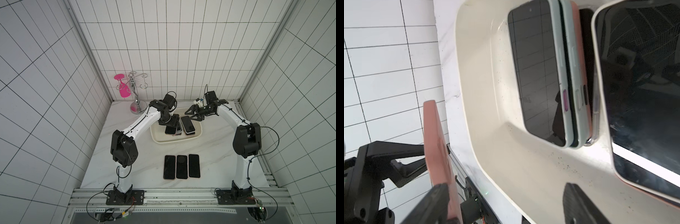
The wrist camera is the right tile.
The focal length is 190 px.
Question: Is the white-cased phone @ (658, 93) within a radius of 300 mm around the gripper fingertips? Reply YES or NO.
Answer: YES

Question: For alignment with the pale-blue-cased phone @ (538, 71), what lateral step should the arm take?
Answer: right: 34 mm

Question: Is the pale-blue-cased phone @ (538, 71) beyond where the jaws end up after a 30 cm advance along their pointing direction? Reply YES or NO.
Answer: NO

